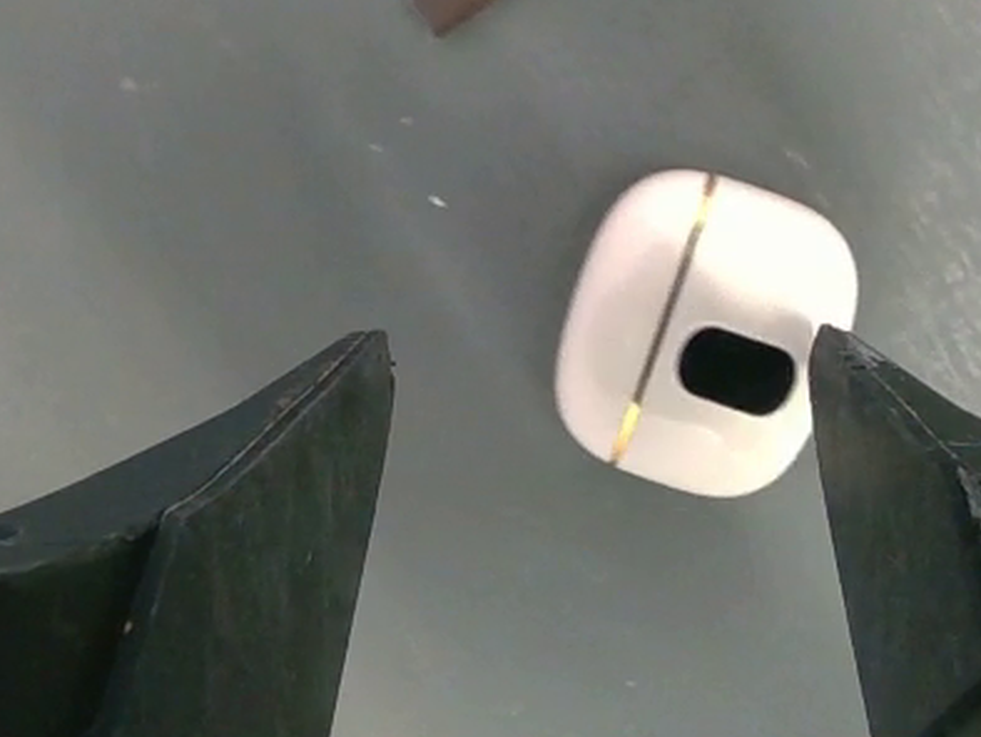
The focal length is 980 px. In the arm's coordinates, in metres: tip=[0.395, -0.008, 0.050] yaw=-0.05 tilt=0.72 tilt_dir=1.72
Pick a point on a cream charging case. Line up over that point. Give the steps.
Cream charging case: pixel (713, 280)
Where the gripper would land: (606, 342)
Offset right in the picture: about 0.016 m
Offset up in the picture: about 0.011 m
Picture right, in the arm's axes = (cos(yaw), sin(yaw)) = (cos(-0.05), sin(-0.05)) = (0.999, -0.050)
Picture up, in the arm's axes = (-sin(yaw), cos(yaw)) = (0.050, 0.999)
Move = offset right * picture right + offset up * picture up = 0.016 * (0.999, -0.050) + 0.011 * (0.050, 0.999) = (0.017, 0.010) m
Goal = tip + move = (0.395, -0.008) + (0.017, 0.010) = (0.412, 0.002) m
Distance to move = sqrt(0.017^2 + 0.010^2) = 0.01972 m
Already lined up (within 0.02 m)? 0.01972 < 0.02, so yes
